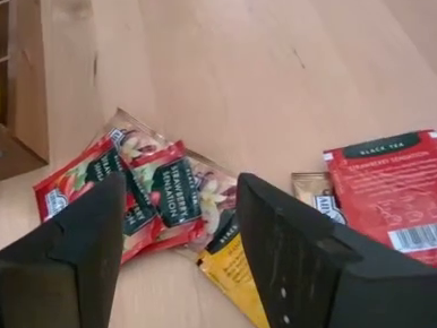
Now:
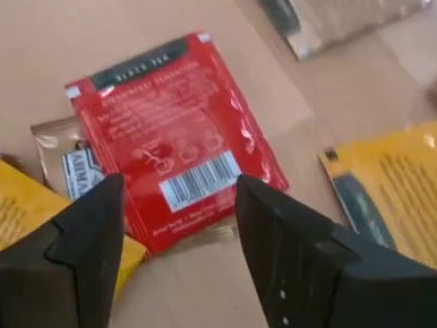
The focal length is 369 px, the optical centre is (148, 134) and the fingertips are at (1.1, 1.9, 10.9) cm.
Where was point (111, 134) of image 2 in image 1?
[354, 189]
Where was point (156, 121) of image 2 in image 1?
[390, 188]
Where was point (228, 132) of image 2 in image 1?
out of view
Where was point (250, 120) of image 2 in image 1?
out of view
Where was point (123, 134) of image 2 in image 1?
[363, 191]
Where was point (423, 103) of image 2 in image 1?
out of view
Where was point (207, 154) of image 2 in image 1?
[430, 219]
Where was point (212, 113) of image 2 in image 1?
out of view
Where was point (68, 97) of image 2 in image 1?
[324, 159]
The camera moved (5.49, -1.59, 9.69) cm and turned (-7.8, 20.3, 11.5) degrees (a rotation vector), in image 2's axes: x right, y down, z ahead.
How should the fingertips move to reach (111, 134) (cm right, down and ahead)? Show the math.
In image 1: (354, 189)
Lens distortion: small
With the camera's turn undone = (354, 189) rotated by (7.8, -20.3, -11.5) degrees = (207, 110)
Shift in x = 207 - 111 = 96 px
Pixels from centre = 207 - 148 = 59 px
Depth = (focal length * move right - pixels from centre * move ahead) / shift = (369 * 5.49 - 59 * 9.69) / 96 = (2025.81 - 571.71) / 96 = 1454.1 / 96 = 15.1 cm
Right of the camera = (x - centre x) * depth / focal length = (111 - 148) * 15.1 / 369 = -1.5 cm
Down from the camera = (y - centre y) * depth / focal length = (134 - 134) * 15.1 / 369 = 0.0 cm
From the fingertips = (right, down, depth) - fingertips = (-1.5, 0.0, 15.1) - (1.1, 1.9, 10.9) = (-2.6, -1.9, 4.2) cm
Is that point where the fingertips would close? no
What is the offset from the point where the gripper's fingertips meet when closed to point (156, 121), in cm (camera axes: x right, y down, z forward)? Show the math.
In image 1: (390, 188)
Lens distortion: small
With the camera's turn undone = (390, 188) rotated by (7.8, -20.3, -11.5) degrees = (233, 103)
Shift in x = 233 - 156 = 77 px
Pixels from centre = 233 - 148 = 85 px
Depth = (focal length * move right - pixels from centre * move ahead) / shift = (369 * 5.49 - 85 * 9.69) / 77 = (2025.81 - 823.65) / 77 = 1202.16 / 77 = 15.6 cm
Right of the camera = (x - centre x) * depth / focal length = (156 - 148) * 15.6 / 369 = 0.3 cm
Down from the camera = (y - centre y) * depth / focal length = (121 - 134) * 15.6 / 369 = -0.5 cm
From the fingertips = (right, down, depth) - fingertips = (0.3, -0.5, 15.6) - (1.1, 1.9, 10.9) = (-0.8, -2.4, 4.7) cm
Is that point where the fingertips would close? no
